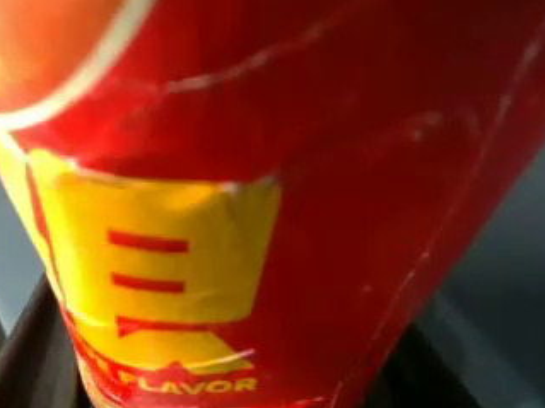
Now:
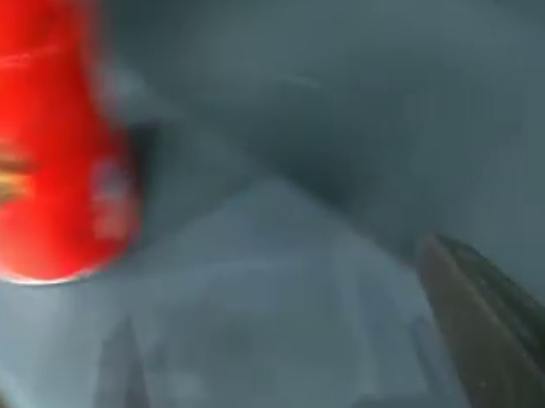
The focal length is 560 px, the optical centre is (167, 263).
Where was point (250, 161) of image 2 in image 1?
[502, 378]
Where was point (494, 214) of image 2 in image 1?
out of view
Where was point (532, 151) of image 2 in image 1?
out of view
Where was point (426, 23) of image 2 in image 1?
out of view
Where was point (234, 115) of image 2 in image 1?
[484, 299]
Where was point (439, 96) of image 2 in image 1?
out of view
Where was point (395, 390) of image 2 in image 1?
out of view
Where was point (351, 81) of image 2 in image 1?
out of view
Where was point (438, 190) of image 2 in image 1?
out of view
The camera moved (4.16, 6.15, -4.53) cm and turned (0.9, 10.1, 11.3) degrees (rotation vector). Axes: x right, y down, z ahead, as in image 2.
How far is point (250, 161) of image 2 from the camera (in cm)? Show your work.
In image 1: (502, 378)
Lens distortion: small
Corrected for the turn = (502, 378) rotated by (-0.9, -10.1, -11.3) degrees = (396, 324)
Parallax in y = 324 − 161 = 163 px
Pixels from centre = 324 − 263 = 61 px
Depth = (focal length × move down − pixels from centre × move ahead) / parallax = (560 × 6.15 − 61 × (-4.53)) / 163 = (3444 − (-276.33)) / 163 = 3720.33 / 163 = 22.8 cm
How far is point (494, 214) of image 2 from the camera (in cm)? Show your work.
In image 1: out of view, so can't triangulate
Depth ≈ 21.1 cm
